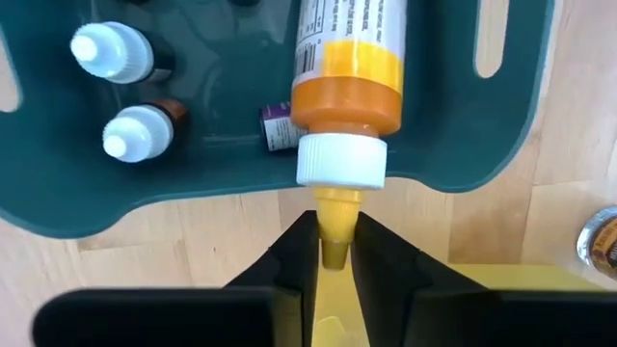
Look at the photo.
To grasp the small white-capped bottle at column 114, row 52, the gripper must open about 2 centimetres.
